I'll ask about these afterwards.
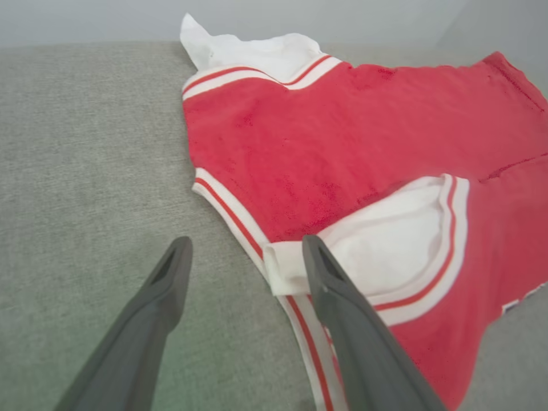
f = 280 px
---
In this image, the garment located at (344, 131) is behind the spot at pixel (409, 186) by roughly 3.9 centimetres.
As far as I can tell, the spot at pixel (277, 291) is 14.7 centimetres from the camera.
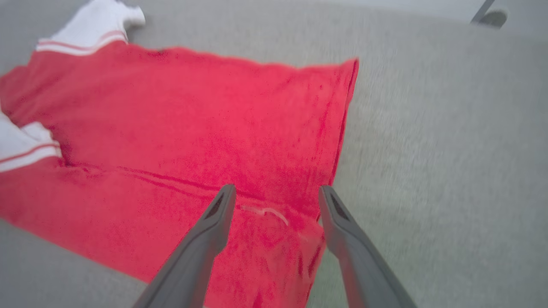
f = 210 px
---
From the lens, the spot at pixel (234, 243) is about 17.2 centimetres away.
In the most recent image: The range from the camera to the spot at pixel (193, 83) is 23.9 centimetres.
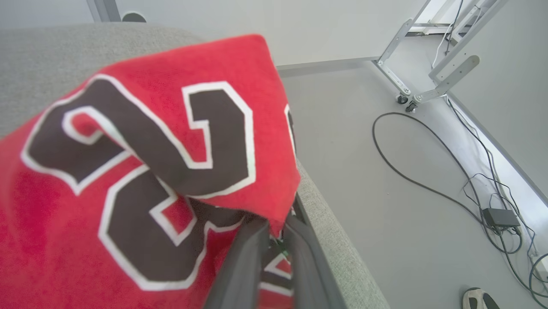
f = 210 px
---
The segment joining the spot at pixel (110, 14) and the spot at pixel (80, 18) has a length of 4.5 centimetres.
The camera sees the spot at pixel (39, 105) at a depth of 15.8 centimetres.
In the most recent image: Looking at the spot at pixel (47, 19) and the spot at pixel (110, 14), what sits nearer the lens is the spot at pixel (47, 19).
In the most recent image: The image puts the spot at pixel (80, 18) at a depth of 31.5 centimetres.
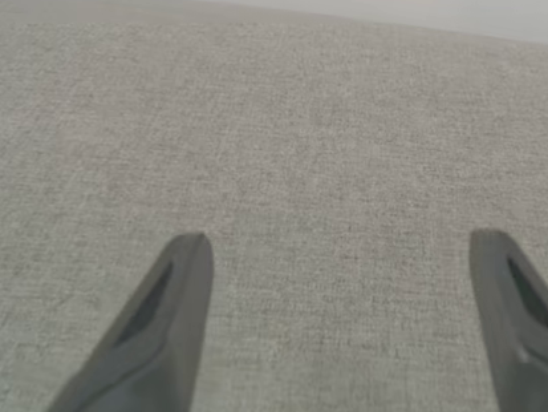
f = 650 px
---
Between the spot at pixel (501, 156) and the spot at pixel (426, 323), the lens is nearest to the spot at pixel (426, 323).
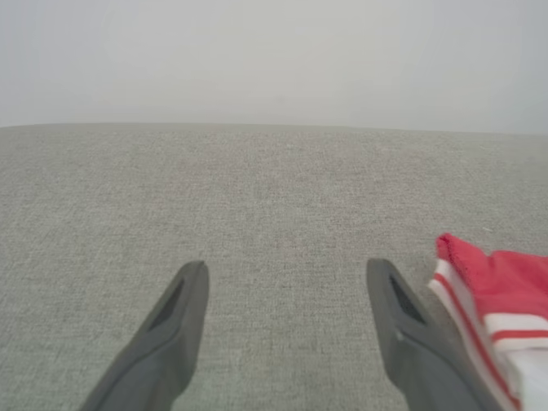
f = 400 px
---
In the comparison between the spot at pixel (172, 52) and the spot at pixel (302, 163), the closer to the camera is the spot at pixel (302, 163).
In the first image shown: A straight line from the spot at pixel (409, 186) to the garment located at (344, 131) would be 6.9 centimetres long.
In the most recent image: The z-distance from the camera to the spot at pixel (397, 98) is 52.9 centimetres.
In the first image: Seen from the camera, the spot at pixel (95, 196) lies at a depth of 14.7 centimetres.
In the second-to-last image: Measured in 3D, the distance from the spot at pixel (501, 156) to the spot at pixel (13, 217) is 18.6 centimetres.
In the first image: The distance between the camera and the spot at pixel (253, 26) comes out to 41.5 centimetres.
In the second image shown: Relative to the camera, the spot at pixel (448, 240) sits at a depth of 16.3 centimetres.
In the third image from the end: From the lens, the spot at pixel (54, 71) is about 17.8 centimetres away.
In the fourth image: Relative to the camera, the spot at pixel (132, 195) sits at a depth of 24.3 centimetres.
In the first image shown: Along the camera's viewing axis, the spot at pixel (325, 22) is 46.6 centimetres out.
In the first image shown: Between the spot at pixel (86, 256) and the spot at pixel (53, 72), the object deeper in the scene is the spot at pixel (53, 72).
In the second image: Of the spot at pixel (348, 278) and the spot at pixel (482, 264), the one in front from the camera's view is the spot at pixel (348, 278).
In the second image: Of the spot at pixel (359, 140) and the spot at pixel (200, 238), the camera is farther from the spot at pixel (359, 140).
